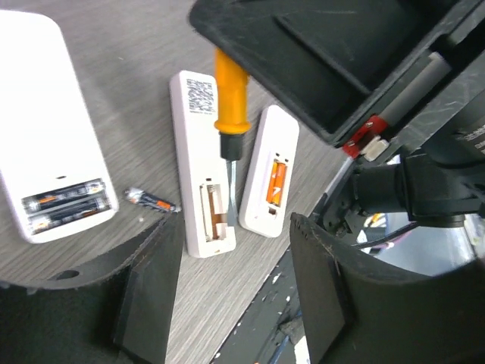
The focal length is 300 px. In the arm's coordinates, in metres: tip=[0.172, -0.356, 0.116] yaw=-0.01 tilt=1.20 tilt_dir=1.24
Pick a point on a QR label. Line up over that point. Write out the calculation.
QR label: pixel (201, 91)
Going straight down, the gripper lands at: (154, 229)
Error right in the image ~ 0.022 m
Error up in the image ~ 0.111 m
Image right, in the arm's axes = (cos(yaw), sin(yaw)) = (cos(-0.01), sin(-0.01)) = (1.000, -0.010)
Image up, in the arm's axes = (-sin(yaw), cos(yaw)) = (0.010, 1.000)
Move = error right * image right + error up * image up = 0.022 * (1.000, -0.010) + 0.111 * (0.010, 1.000) = (0.023, 0.111) m
New position = tip + move = (0.172, -0.356) + (0.023, 0.111) = (0.195, -0.245) m
Length of the move = sqrt(0.023**2 + 0.111**2) = 0.113 m
Lined up before moving (within 0.02 m)? 0.113 >= 0.02, so no
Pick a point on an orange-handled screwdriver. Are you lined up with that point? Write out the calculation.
Orange-handled screwdriver: pixel (231, 124)
Going straight down, the gripper lands at: (154, 229)
Error right in the image ~ -0.010 m (measured parallel to the ground, though from here the point appears right of the landing spot)
Error up in the image ~ 0.045 m
Image right, in the arm's axes = (cos(yaw), sin(yaw)) = (cos(-0.01), sin(-0.01)) = (1.000, -0.010)
Image up, in the arm's axes = (-sin(yaw), cos(yaw)) = (0.010, 1.000)
Move = error right * image right + error up * image up = -0.010 * (1.000, -0.010) + 0.045 * (0.010, 1.000) = (-0.010, 0.045) m
New position = tip + move = (0.172, -0.356) + (-0.010, 0.045) = (0.162, -0.311) m
Length of the move = sqrt((-0.010)**2 + 0.045**2) = 0.046 m
Lined up (within 0.02 m)? 0.046 >= 0.02, so no
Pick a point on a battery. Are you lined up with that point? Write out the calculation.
Battery: pixel (53, 199)
Going straight down, the gripper lands at: (154, 229)
Error right in the image ~ -0.070 m
Error up in the image ~ 0.014 m
Image right, in the arm's axes = (cos(yaw), sin(yaw)) = (cos(-0.01), sin(-0.01)) = (1.000, -0.010)
Image up, in the arm's axes = (-sin(yaw), cos(yaw)) = (0.010, 1.000)
Move = error right * image right + error up * image up = -0.070 * (1.000, -0.010) + 0.014 * (0.010, 1.000) = (-0.070, 0.015) m
New position = tip + move = (0.172, -0.356) + (-0.070, 0.015) = (0.102, -0.341) m
Length of the move = sqrt((-0.070)**2 + 0.015**2) = 0.072 m
Lined up (within 0.02 m)? 0.072 >= 0.02, so no
